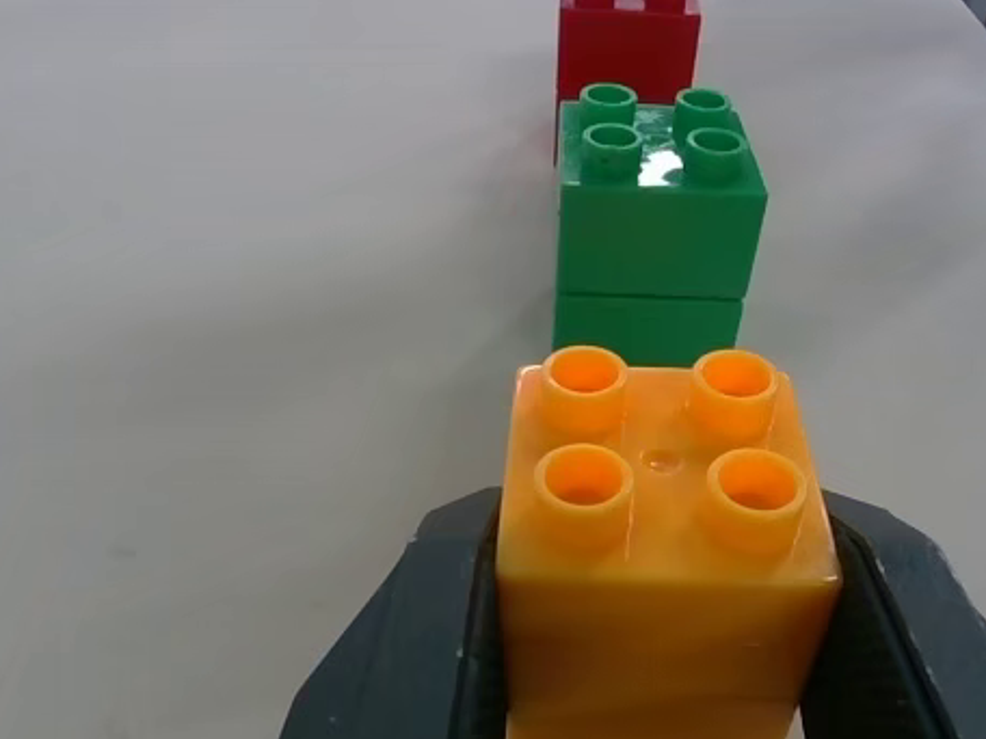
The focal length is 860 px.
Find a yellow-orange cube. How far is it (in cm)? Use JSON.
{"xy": [664, 565], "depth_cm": 7.5}
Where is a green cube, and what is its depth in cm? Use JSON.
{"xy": [664, 197], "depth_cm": 13.5}
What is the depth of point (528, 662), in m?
0.082
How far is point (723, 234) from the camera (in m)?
0.137
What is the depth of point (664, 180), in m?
0.137
